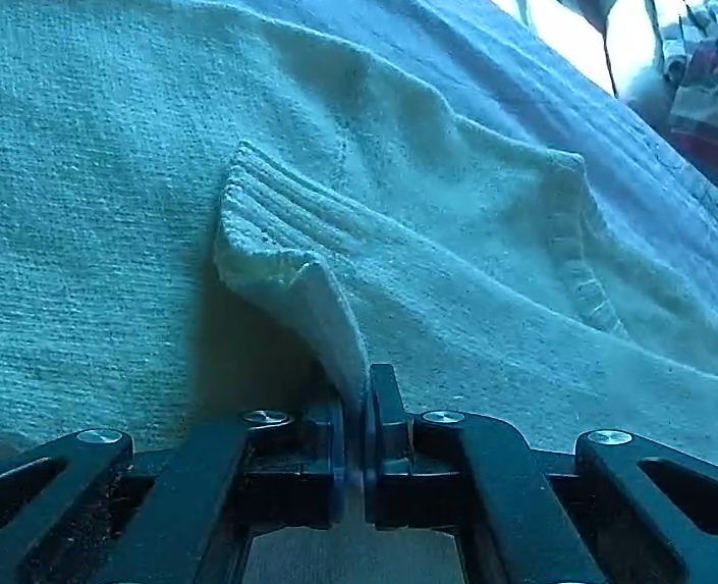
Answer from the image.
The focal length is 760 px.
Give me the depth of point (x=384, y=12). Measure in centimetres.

about 29.4 centimetres

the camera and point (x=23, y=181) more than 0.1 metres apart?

yes

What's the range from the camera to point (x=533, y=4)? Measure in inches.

about 52.7 inches

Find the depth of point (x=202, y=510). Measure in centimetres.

about 8.2 centimetres

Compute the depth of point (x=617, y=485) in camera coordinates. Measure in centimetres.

about 8.6 centimetres

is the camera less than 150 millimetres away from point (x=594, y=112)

no

